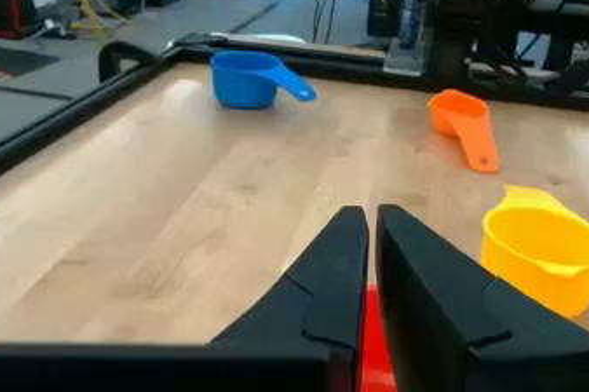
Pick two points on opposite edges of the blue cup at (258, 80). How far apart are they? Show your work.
Physical size ≈ 10.3 cm
Opposite edges: (213, 80), (302, 80)
Size in the image = 302 − 213 = 89 px
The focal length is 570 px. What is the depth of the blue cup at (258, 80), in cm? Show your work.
Depth = focal length × physical size ÷ size in the image = 570 × 10.3 ÷ 89 = 66.0 cm
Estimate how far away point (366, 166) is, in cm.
52.7
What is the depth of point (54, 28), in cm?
402.8
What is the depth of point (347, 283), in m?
0.073
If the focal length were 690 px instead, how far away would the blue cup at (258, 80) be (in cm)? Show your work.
Depth = focal length × physical size ÷ size in the image = 690 × 10.3 ÷ 89 = 79.9 cm
